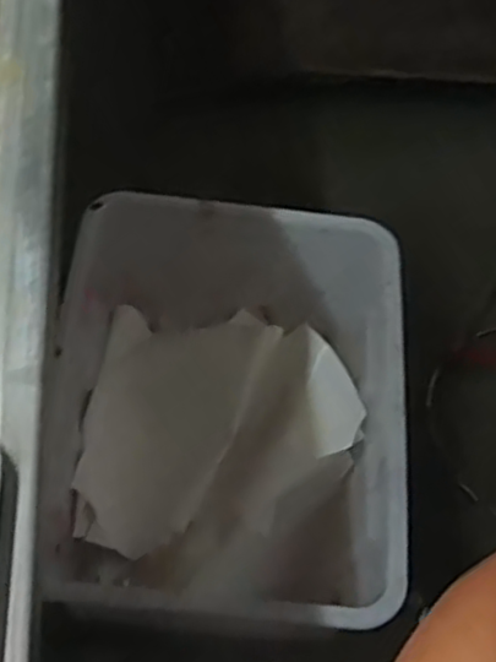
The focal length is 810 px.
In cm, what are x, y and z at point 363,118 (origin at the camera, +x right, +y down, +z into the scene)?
(23.7, -43.3, 174.2)

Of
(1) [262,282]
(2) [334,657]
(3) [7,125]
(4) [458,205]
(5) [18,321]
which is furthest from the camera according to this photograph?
(4) [458,205]

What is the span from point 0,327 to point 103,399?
66.2cm

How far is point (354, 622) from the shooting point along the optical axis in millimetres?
844

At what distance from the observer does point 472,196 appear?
1.72m

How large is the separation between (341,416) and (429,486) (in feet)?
0.81

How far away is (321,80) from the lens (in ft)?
5.79

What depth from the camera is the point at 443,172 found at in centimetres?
171.8

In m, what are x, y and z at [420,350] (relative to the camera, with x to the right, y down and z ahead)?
(0.273, 0.032, 1.292)

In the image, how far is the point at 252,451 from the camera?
100.4cm

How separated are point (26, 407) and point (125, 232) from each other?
72.2 cm

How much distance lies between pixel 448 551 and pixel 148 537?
17.45 inches

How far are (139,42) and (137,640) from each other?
4.257 ft

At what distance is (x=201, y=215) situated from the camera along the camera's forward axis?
3.857 ft

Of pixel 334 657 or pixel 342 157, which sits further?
pixel 342 157

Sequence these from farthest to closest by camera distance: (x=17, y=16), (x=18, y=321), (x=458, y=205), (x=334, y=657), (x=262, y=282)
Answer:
(x=458, y=205) > (x=262, y=282) > (x=334, y=657) > (x=17, y=16) > (x=18, y=321)

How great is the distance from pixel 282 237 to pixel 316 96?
2.271 ft

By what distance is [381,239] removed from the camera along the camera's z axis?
1.15 metres

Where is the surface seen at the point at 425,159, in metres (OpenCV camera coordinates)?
(0.364, -0.346, 1.724)

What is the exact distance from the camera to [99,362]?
1.14m

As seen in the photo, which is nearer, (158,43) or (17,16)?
(17,16)

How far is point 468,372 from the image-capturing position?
1287 mm

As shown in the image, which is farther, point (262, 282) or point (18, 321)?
point (262, 282)
